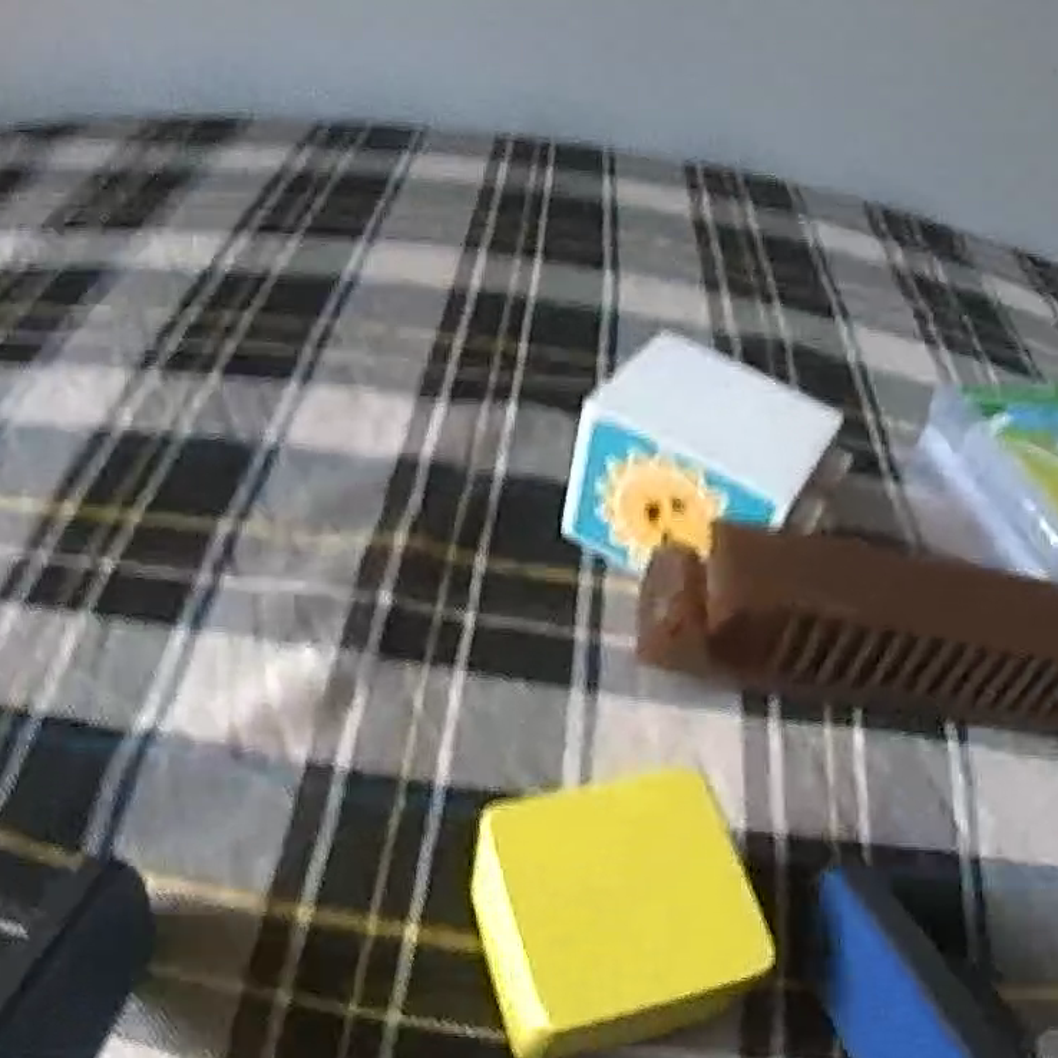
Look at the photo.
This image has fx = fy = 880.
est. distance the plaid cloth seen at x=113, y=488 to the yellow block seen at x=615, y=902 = 129 mm
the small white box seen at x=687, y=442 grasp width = 38 mm
